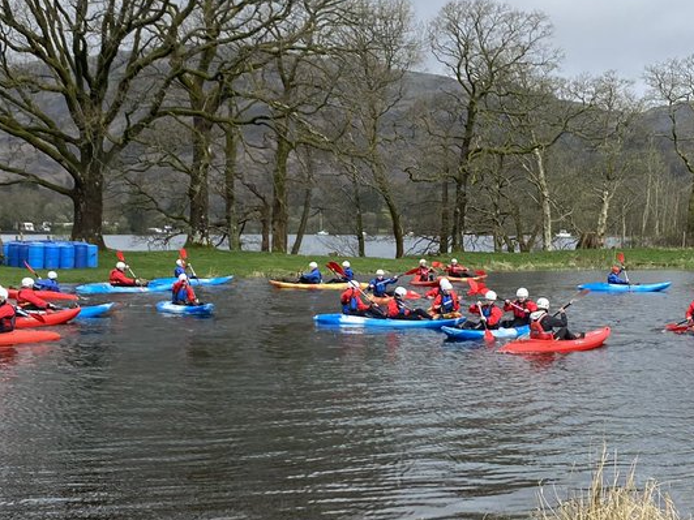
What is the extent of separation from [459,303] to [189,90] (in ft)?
60.2

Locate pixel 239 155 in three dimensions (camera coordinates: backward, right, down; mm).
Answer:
(-52888, -6331, -6201)

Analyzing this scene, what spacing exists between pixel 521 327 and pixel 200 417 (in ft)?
41.1

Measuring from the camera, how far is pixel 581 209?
60.8m

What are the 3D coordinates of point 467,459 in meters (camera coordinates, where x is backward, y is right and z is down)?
(-12.19, 1.71, 2.82)

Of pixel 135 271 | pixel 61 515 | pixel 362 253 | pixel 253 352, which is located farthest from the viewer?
pixel 362 253

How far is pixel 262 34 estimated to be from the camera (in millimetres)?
41991

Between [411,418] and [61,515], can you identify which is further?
[411,418]

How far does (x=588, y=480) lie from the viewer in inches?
435

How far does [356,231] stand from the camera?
60.1m

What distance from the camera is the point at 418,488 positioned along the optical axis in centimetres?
1076

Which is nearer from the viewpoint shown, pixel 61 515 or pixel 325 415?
pixel 61 515

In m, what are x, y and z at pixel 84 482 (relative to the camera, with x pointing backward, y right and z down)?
(-11.08, -3.25, 2.78)

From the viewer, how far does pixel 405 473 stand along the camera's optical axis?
11.4m

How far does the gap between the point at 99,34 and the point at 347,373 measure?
2884cm

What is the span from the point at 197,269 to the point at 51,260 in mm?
6225

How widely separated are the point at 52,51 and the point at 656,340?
30019 millimetres

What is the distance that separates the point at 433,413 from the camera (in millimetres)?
15208

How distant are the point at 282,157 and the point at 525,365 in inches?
1051

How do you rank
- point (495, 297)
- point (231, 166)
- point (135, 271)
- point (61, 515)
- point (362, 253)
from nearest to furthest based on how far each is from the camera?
point (61, 515), point (495, 297), point (135, 271), point (231, 166), point (362, 253)

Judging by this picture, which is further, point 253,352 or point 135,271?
point 135,271

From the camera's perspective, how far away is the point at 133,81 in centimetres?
4353

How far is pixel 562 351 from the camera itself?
22005 mm
